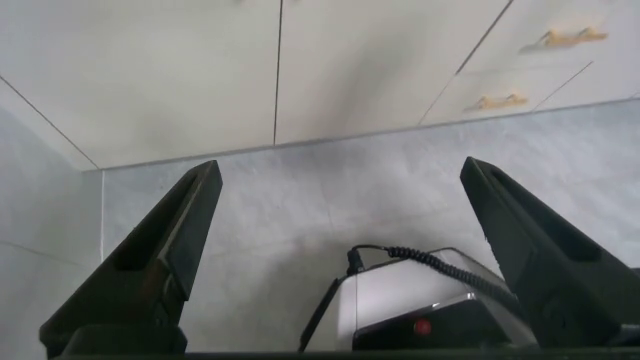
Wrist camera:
In the depth comparison of pixel column 284, row 165 and pixel column 170, row 49, the closer one is pixel column 170, row 49.
The distance between the camera and pixel column 163, row 69 comes out to 19.9 inches.
Pixel column 87, row 77 appears at a camera distance of 18.8 inches.
Pixel column 163, row 69 and pixel column 284, row 165 sit about 18.4 inches from each other.
In camera coordinates, pixel column 358, row 70 has a depth of 24.9 inches.
The range from the camera to pixel column 340, row 304 is 22.9 inches.
